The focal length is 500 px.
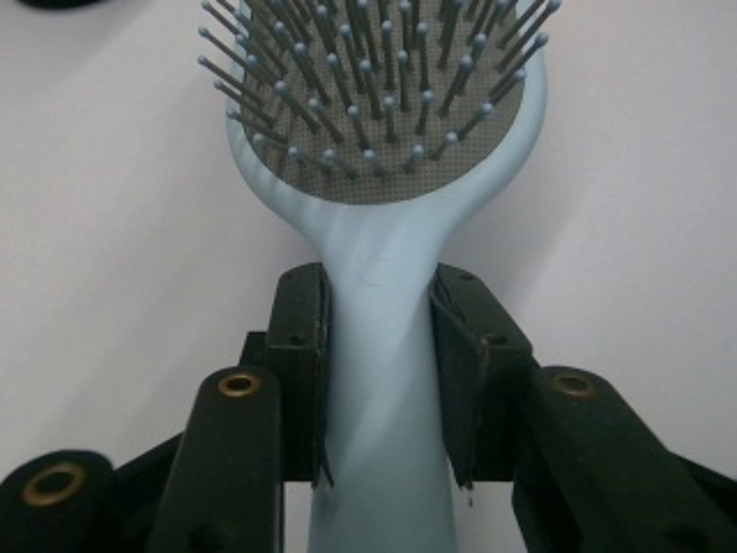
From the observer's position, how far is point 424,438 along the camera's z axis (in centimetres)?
8.5

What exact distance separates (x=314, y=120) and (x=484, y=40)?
33 millimetres

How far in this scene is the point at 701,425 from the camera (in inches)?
5.29

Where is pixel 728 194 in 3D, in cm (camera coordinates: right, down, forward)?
(11.1, -2.5, 16.5)

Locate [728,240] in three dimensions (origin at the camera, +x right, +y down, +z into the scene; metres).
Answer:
(0.106, -0.011, 0.158)

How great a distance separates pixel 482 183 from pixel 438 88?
1.9 cm

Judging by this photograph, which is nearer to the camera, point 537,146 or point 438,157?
point 438,157

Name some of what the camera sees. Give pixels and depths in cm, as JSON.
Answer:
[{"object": "hairbrush", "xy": [383, 208], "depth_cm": 9.3}]

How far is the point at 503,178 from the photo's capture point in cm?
9.6

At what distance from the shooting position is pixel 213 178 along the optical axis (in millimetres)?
176

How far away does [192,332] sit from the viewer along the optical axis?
0.148 meters

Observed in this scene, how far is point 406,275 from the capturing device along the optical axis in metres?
0.093

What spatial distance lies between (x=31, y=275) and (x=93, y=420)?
0.059 metres

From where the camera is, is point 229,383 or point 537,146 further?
point 537,146

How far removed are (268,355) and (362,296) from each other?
0.077 ft

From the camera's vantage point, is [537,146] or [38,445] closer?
[38,445]

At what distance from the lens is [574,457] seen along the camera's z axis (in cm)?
5.9

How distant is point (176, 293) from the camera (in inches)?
6.10
